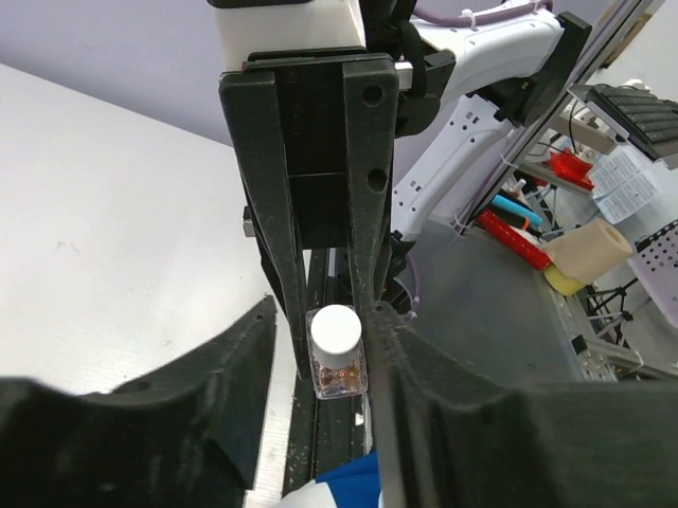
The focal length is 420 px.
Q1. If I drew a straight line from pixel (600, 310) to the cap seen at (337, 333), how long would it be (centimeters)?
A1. 278.0 cm

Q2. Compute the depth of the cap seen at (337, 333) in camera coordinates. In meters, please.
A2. Its depth is about 0.124 m.

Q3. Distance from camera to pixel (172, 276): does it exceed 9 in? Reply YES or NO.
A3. YES

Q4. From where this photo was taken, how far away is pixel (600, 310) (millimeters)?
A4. The depth is 2428 mm.

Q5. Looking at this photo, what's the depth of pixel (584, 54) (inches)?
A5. That's 25.8 in.

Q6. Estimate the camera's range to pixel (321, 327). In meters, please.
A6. 0.124 m, roughly.

